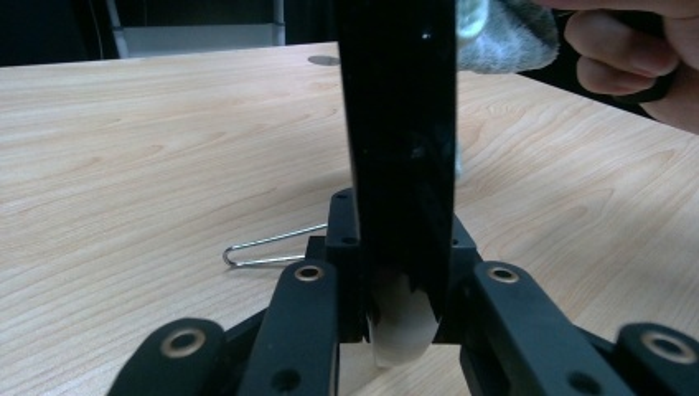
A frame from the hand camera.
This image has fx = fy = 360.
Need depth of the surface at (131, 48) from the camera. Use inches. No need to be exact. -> Approximately 58 inches
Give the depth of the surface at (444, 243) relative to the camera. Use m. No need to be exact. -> Approximately 0.06 meters
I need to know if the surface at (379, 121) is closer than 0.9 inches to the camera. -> No
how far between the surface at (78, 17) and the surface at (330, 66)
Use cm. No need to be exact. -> Approximately 125 centimeters
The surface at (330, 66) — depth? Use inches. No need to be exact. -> Approximately 19 inches
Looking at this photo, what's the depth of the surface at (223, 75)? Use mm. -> Approximately 412 millimeters
